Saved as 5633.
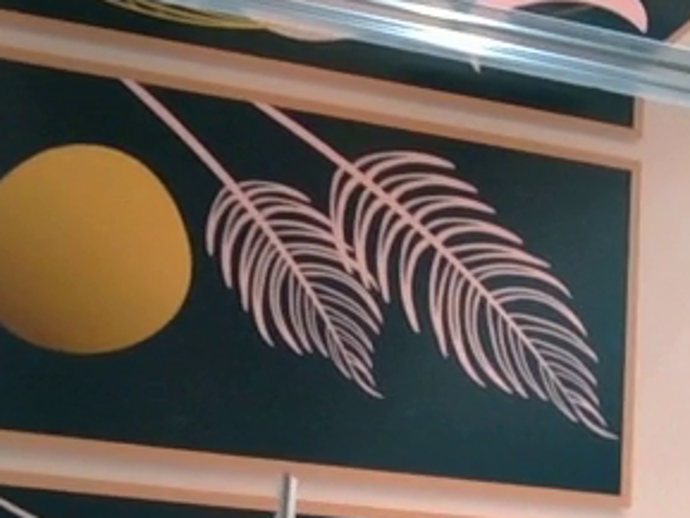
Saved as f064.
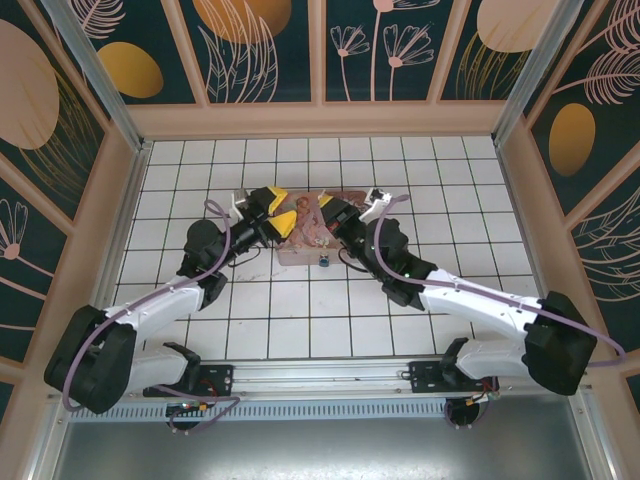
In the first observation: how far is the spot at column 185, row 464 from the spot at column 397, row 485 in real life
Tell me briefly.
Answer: Somewhere around 18.0 centimeters.
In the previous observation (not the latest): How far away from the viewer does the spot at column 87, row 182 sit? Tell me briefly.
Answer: It's 78.5 centimeters away.
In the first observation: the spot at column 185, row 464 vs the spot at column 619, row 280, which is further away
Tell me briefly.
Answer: The spot at column 619, row 280 is the farther one.
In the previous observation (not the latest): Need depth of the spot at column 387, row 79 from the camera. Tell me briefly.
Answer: About 87.7 centimeters from the camera.
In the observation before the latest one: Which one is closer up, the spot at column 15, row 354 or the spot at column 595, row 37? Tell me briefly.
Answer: The spot at column 15, row 354 sits closer.
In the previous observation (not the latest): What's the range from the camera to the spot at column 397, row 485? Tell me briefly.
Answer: It's about 78.9 centimeters away.
